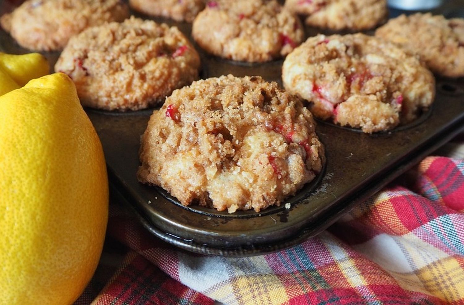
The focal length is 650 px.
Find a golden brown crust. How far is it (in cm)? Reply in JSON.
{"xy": [230, 144], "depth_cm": 27.0}
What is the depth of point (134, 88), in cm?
32.0
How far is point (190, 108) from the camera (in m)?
0.283
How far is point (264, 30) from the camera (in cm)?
37.2
